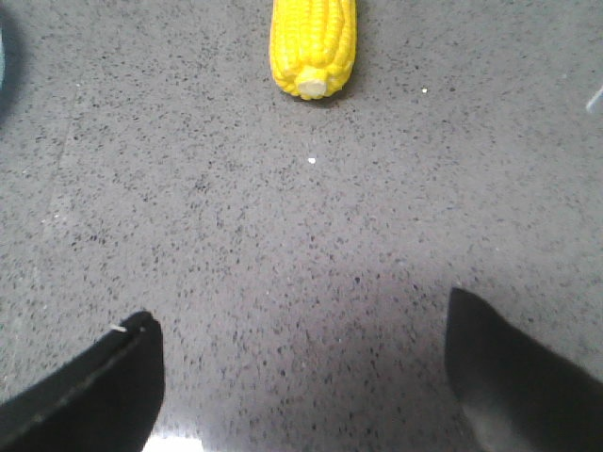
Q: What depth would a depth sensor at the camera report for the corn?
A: Approx. 0.255 m.
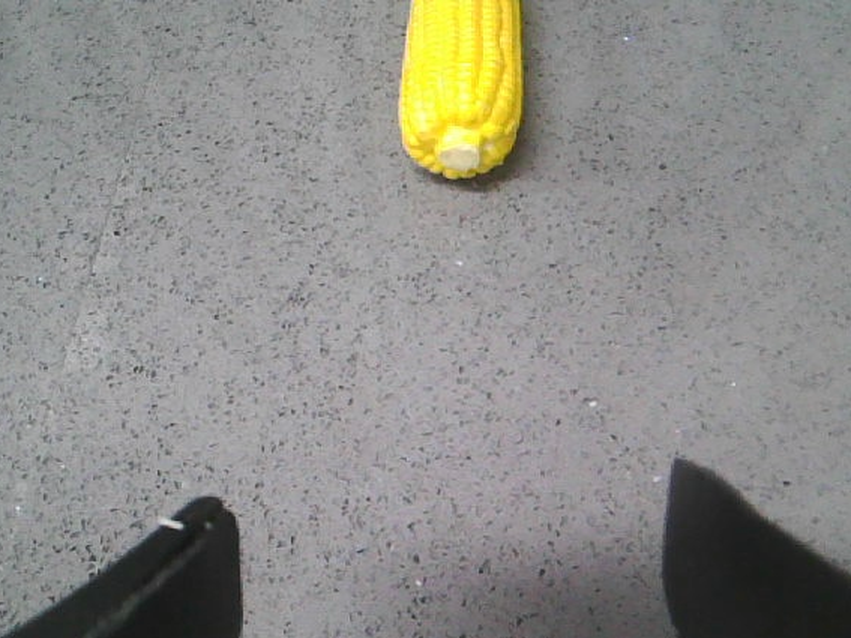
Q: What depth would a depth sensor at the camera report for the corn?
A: Approx. 0.290 m.
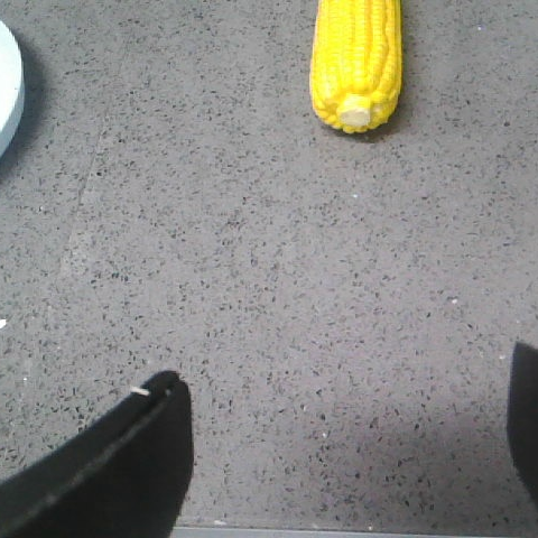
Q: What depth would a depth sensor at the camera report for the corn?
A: Approx. 0.287 m.
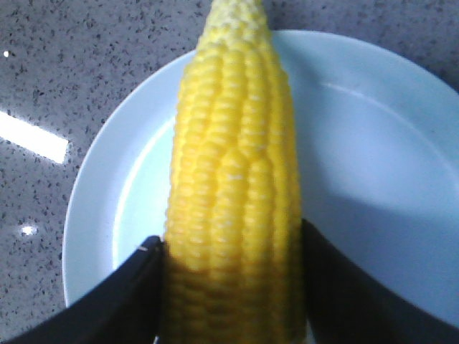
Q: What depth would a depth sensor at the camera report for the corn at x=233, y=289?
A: Approx. 0.097 m.
